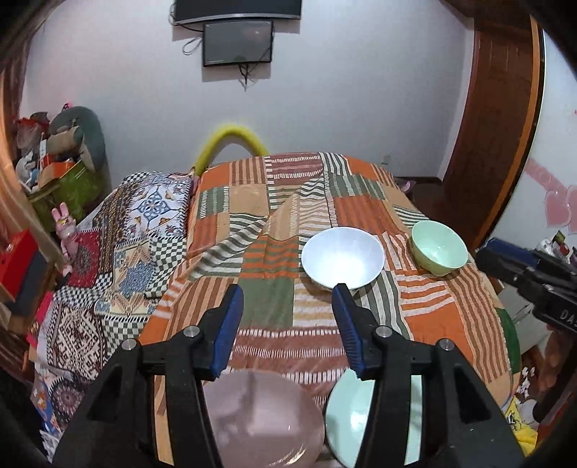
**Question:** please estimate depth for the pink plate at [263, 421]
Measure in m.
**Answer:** ~0.196 m.

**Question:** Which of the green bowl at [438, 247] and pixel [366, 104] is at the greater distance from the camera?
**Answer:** Pixel [366, 104].

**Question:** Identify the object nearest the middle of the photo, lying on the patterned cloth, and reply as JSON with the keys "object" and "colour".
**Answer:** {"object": "round dish", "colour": "white"}

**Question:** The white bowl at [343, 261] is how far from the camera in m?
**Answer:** ~0.410 m.

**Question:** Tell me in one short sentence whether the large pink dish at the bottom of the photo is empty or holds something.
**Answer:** The large pink dish is empty.

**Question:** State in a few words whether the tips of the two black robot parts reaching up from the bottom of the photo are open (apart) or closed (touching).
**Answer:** Open, tips apart

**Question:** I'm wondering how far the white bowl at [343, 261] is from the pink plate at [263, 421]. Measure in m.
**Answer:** ~0.308 m.

